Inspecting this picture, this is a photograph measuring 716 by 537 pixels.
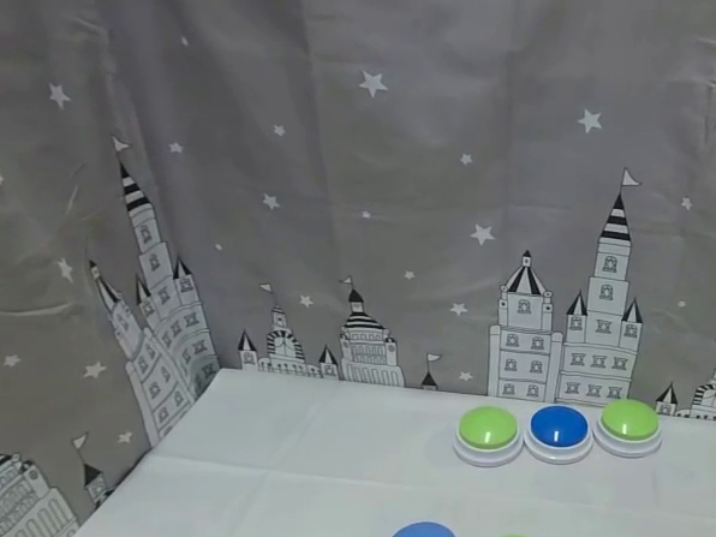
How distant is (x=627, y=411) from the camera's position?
65.4 cm

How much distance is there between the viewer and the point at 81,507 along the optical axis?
0.671m

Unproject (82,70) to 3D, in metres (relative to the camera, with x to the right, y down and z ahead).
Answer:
(-0.245, -0.201, 0.664)

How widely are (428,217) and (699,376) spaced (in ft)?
1.303

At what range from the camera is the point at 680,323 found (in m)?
0.614

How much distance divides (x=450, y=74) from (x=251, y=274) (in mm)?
376

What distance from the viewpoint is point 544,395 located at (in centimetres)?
73.1

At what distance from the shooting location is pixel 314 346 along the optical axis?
2.676ft

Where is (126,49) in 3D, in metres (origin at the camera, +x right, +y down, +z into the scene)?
(-0.216, -0.236, 0.690)

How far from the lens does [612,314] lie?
649 millimetres

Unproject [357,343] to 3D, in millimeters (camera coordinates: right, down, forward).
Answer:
(-1, 110, 785)

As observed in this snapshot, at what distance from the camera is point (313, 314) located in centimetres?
78.5

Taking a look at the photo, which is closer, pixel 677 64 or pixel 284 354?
pixel 677 64

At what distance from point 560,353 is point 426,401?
7.85 inches

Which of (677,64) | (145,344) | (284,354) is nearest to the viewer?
(677,64)

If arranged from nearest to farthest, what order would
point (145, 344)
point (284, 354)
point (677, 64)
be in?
point (677, 64)
point (145, 344)
point (284, 354)

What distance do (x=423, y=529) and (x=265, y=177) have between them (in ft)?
1.487

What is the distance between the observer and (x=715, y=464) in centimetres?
58.1

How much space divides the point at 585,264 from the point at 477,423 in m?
0.247

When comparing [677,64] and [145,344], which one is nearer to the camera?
[677,64]

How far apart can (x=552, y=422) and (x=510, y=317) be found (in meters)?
0.154

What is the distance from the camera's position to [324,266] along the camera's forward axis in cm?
72.7
